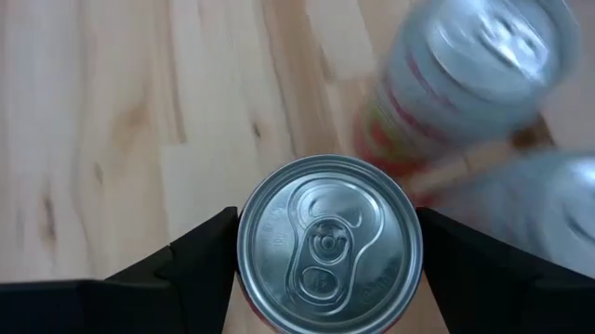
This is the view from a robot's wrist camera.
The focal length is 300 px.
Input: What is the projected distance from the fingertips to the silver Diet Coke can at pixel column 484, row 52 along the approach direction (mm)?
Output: 17 mm
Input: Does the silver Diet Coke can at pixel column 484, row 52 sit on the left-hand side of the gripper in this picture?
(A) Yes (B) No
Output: B
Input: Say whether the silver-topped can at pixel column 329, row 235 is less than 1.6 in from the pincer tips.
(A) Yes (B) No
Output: A
